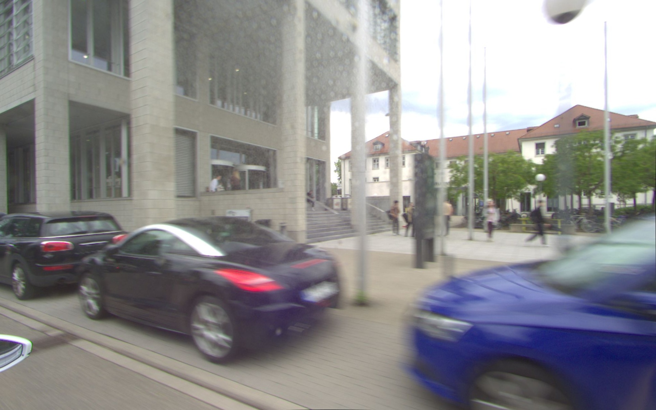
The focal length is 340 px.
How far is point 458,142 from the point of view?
71649mm

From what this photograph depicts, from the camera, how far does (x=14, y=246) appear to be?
577 centimetres

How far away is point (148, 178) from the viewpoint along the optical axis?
7.44 metres

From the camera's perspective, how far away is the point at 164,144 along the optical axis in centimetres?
773

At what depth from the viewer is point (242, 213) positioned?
13436 mm

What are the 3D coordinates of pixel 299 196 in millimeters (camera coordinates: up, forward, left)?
(500, 12235, 1052)

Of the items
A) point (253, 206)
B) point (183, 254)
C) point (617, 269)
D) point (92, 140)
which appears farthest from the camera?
point (92, 140)

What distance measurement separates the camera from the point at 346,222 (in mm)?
17714

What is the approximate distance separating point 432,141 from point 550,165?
57.7 m

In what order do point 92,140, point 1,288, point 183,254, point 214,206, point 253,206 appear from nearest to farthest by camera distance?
1. point 183,254
2. point 1,288
3. point 253,206
4. point 214,206
5. point 92,140

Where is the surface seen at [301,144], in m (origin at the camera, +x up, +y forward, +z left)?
(2.36, 12.36, 0.99)

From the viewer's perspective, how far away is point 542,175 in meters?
20.3

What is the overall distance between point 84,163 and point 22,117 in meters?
2.56

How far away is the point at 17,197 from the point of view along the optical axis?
18326 millimetres

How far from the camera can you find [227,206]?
14047 mm

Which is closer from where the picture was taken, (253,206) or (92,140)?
(253,206)

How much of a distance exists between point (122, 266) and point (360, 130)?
363 cm

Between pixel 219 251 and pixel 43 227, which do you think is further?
pixel 43 227

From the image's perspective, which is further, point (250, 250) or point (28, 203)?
point (28, 203)

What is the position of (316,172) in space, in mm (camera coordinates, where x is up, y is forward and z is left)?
(2694, 24378, 869)

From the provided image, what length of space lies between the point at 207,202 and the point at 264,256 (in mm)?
12026

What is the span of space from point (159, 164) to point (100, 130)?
9867mm

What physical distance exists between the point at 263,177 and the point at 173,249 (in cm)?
1550
